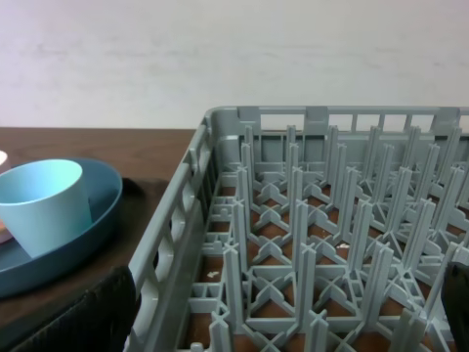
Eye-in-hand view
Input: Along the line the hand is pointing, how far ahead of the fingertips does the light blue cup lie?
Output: 154 millimetres.
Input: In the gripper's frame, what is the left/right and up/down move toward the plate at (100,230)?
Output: 177 millimetres left; 104 millimetres down.
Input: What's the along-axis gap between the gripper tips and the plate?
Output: 182 millimetres.
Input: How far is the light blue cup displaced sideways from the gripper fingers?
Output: 202 millimetres left.
